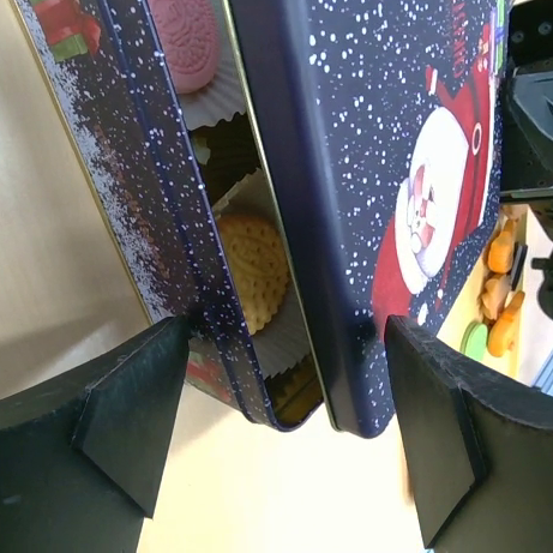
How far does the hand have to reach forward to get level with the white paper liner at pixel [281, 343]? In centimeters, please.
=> The gripper's remaining advance to be level with the white paper liner at pixel [281, 343] is 1.4 centimeters.
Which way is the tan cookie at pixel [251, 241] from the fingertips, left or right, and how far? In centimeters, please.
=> Centering the tool tip on the tan cookie at pixel [251, 241] calls for a sideways translation of 1.4 centimeters to the left.
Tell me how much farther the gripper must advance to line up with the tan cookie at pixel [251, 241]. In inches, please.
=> In the pointing direction, the distance still to close between the jaws and the tan cookie at pixel [251, 241] is 1.5 inches.
